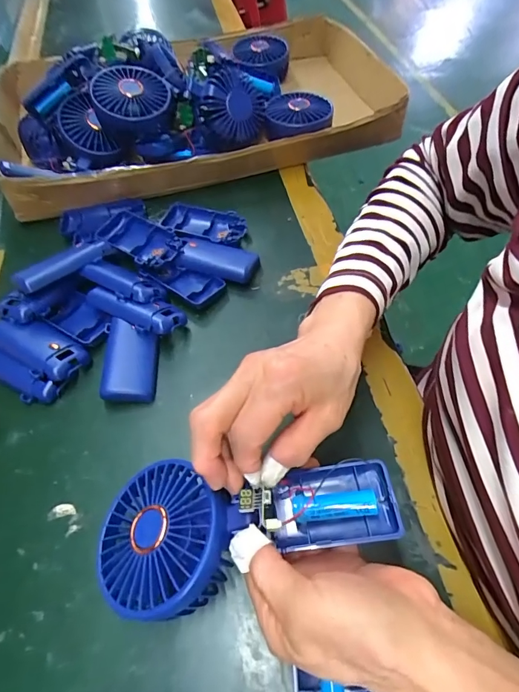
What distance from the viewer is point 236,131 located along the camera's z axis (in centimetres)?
50.0

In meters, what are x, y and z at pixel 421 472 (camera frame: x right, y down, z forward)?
(0.121, 0.095, 0.301)

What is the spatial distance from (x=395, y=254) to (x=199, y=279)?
201 mm

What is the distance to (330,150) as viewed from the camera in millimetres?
518

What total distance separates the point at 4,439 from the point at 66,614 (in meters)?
0.145

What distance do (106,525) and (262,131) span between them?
48.0cm

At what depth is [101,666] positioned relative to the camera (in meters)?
0.246

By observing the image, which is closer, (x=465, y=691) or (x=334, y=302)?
(x=465, y=691)

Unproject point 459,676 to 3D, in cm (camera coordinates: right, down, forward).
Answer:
(8.1, 13.4, 16.3)

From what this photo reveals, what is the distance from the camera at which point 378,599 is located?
179 mm

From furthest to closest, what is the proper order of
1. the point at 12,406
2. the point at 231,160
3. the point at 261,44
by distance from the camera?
the point at 261,44 > the point at 231,160 > the point at 12,406

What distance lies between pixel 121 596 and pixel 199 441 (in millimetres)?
102

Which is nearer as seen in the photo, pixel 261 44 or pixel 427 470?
pixel 427 470

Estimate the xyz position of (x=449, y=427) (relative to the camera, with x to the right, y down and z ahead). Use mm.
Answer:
(123, 53, 260)

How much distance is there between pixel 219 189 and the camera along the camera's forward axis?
0.510m

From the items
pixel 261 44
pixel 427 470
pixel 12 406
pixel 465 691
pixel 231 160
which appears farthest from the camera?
pixel 261 44

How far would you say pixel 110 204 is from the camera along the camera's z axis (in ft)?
1.577

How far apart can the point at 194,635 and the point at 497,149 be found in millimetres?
368

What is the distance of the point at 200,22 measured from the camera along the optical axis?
95.3cm

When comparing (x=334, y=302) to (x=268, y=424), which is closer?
(x=268, y=424)

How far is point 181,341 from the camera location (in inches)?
14.69

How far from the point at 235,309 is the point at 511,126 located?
25.2 centimetres

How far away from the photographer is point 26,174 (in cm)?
44.6
